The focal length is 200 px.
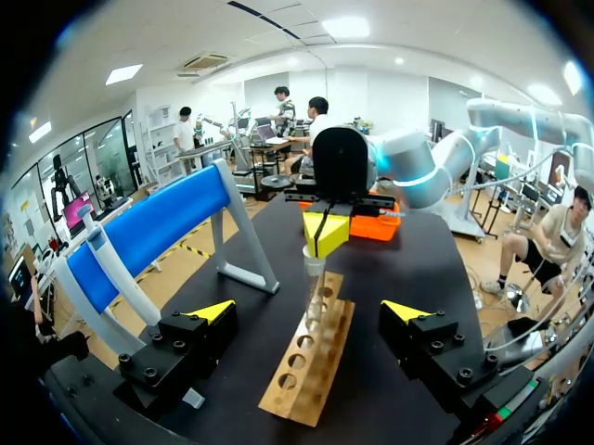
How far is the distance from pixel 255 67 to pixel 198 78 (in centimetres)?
148.3

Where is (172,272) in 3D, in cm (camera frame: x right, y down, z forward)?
(-123.0, 37.2, 148.2)

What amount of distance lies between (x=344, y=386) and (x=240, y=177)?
9.160 feet

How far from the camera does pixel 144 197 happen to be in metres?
3.242

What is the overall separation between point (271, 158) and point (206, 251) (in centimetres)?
184.7

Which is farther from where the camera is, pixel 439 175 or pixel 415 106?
pixel 415 106

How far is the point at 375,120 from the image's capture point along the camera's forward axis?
164.49 inches

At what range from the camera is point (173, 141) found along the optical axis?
137.64 inches

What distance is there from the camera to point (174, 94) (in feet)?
10.018

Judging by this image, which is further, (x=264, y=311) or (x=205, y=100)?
(x=205, y=100)

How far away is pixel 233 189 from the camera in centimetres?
30.0

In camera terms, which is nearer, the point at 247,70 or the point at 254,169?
the point at 254,169

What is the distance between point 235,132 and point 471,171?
10.749 feet

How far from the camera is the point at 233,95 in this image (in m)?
4.772

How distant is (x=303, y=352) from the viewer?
211 millimetres

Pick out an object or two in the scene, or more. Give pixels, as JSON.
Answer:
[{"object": "white pipette", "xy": [116, 268]}]

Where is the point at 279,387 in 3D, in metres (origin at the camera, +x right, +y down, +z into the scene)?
(-0.030, 0.178, 0.171)

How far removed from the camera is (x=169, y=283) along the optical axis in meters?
1.366
